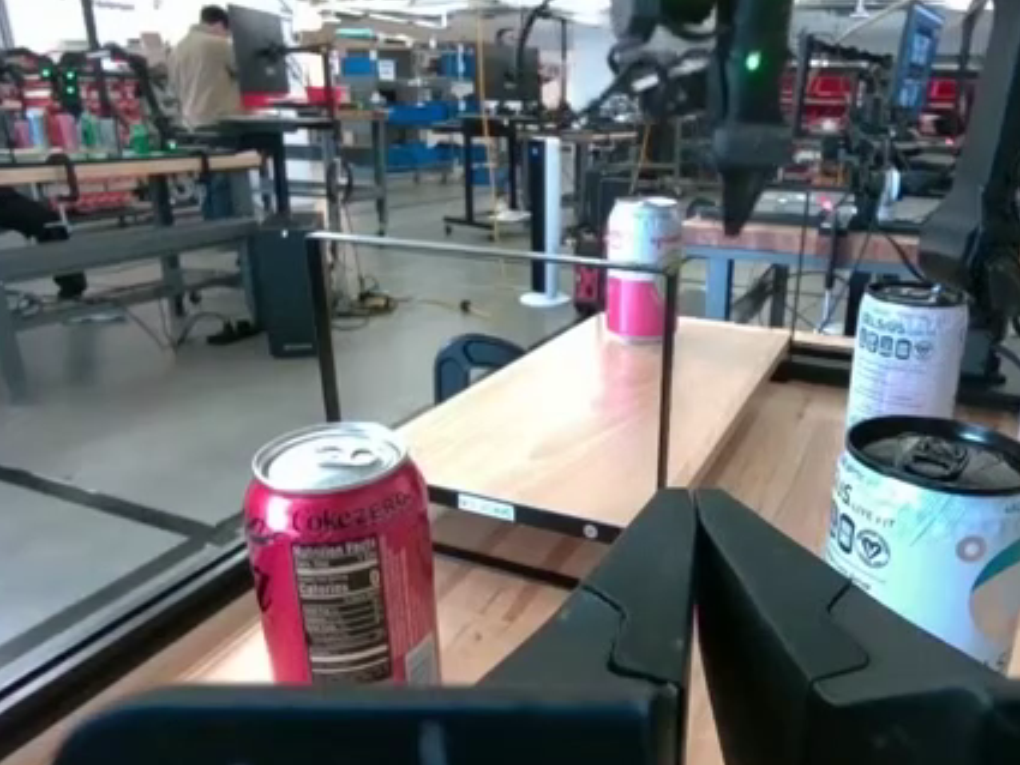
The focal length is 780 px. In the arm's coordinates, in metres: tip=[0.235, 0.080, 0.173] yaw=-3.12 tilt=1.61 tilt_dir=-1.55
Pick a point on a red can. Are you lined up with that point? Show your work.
Red can: at (339, 540)
Spot straight below the gripper: below the image
Error right in the image ≈ -0.105 m
Error up in the image ≈ 0.137 m
Image right, in the arm's axes = (cos(yaw), sin(yaw)) = (cos(-3.12), sin(-3.12)) = (-1.000, -0.022)
Image up, in the arm's axes = (-sin(yaw), cos(yaw)) = (0.022, -1.000)
Move = error right × image right + error up × image up = -0.105 × (-1.000, -0.022) + 0.137 × (0.022, -1.000) = (0.108, -0.135) m
New position = tip + move = (0.235, 0.080) + (0.108, -0.135) = (0.343, -0.055) m
Length of the move = √(0.108² + (-0.135)²) = 0.173 m
Lined up (within 0.02 m)? 0.173 ≥ 0.02, so no
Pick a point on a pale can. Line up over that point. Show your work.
Pale can: at (937, 490)
Spot straight below the gripper: below the image
Error right in the image ≈ 0.074 m
Error up in the image ≈ 0.089 m
Image right, in the arm's axes = (cos(yaw), sin(yaw)) = (cos(-3.12), sin(-3.12)) = (-1.000, -0.022)
Image up, in the arm's axes = (-sin(yaw), cos(yaw)) = (0.022, -1.000)
Move = error right × image right + error up × image up = 0.074 × (-1.000, -0.022) + 0.089 × (0.022, -1.000) = (-0.072, -0.091) m
New position = tip + move = (0.235, 0.080) + (-0.072, -0.091) = (0.163, -0.011) m
Length of the move = √((-0.072)² + (-0.091)²) = 0.116 m
Lined up before moving (within 0.02 m)? 0.116 ≥ 0.02, so no
